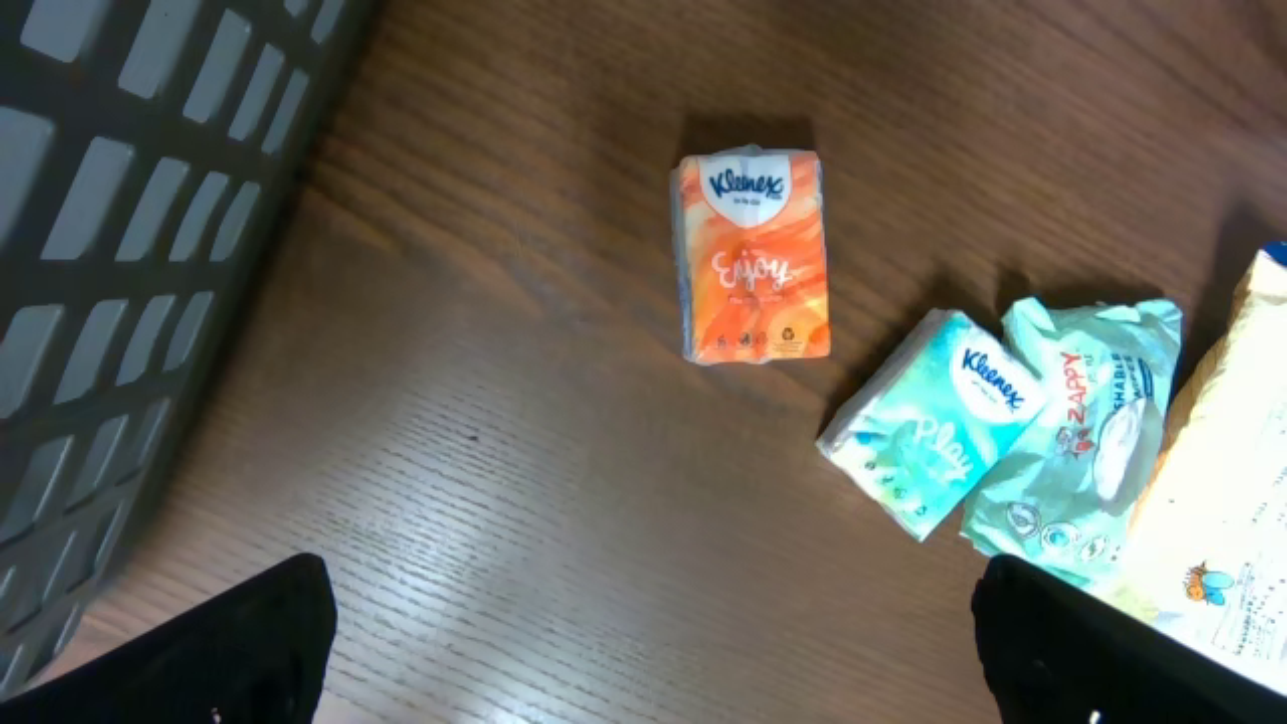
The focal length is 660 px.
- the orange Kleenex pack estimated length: 3 inches
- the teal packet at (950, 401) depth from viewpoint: 9 inches
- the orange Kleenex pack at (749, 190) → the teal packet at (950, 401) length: 4 inches
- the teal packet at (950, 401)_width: 3 inches
